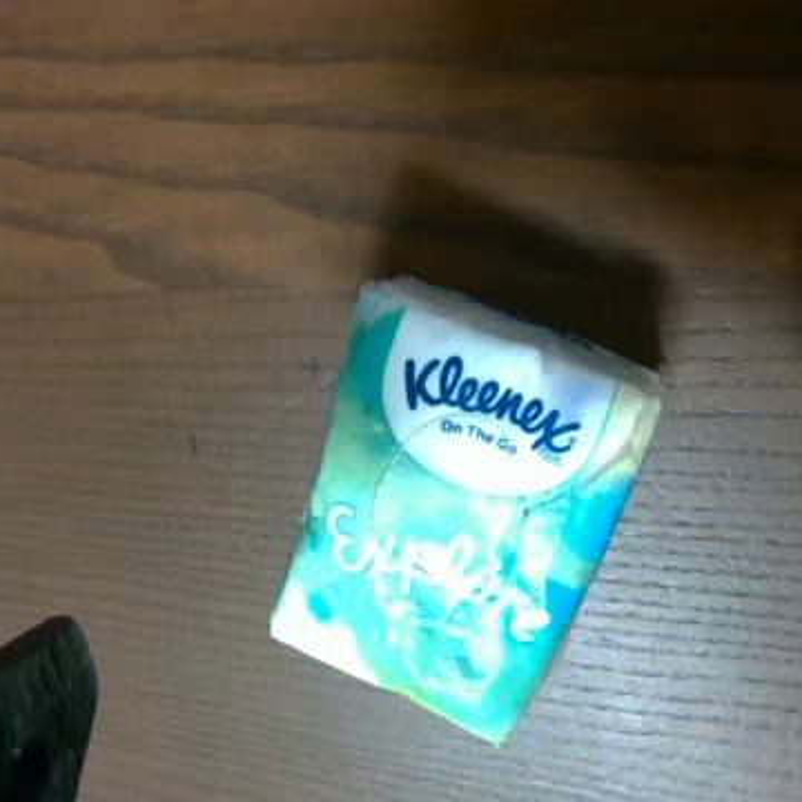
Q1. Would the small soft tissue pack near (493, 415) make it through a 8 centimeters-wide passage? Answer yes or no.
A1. Yes

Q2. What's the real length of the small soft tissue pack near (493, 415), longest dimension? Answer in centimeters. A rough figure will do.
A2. Roughly 7 centimeters

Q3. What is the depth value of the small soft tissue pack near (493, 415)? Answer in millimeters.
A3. Roughly 112 millimeters

